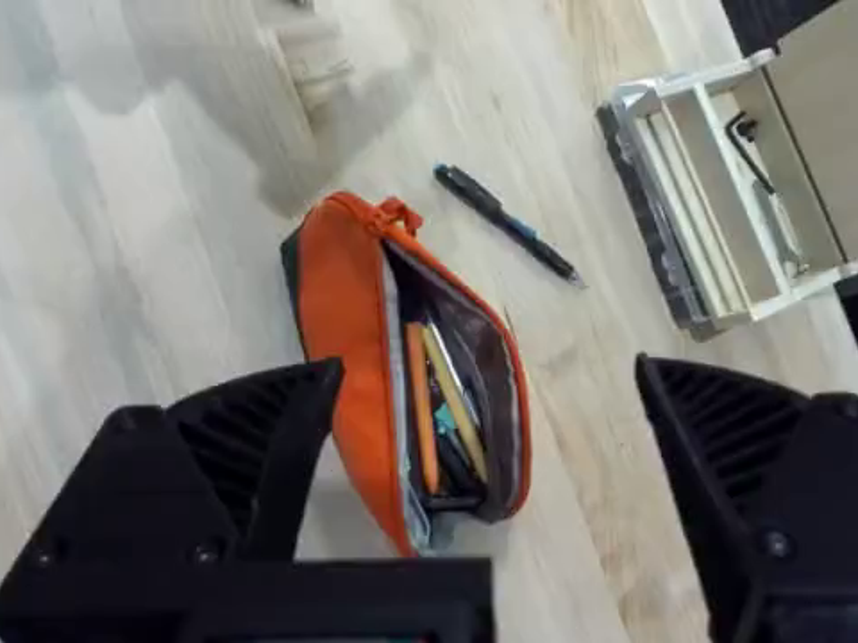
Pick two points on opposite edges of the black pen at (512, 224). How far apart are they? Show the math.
Real span ~ 13.2 cm
Opposite edges: (438, 167), (578, 275)
Span in the image = sqrt((578 - 438)**2 + (275 - 167)**2) = 177 px
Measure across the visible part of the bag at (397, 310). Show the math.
Real span ~ 20.5 cm
Opposite edges: (361, 200), (464, 512)
Span in the image = sqrt((464 - 361)**2 + (512 - 200)**2) = 329 px
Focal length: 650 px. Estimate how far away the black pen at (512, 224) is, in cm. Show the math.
Depth = focal length * real span / span in the image = 650 * 13.2 / 177 = 48.5 cm
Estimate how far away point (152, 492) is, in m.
0.12
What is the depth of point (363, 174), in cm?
46.3
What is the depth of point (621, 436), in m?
0.50
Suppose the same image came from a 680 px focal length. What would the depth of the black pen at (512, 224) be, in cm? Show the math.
Depth = focal length * real span / span in the image = 680 * 13.2 / 177 = 50.7 cm
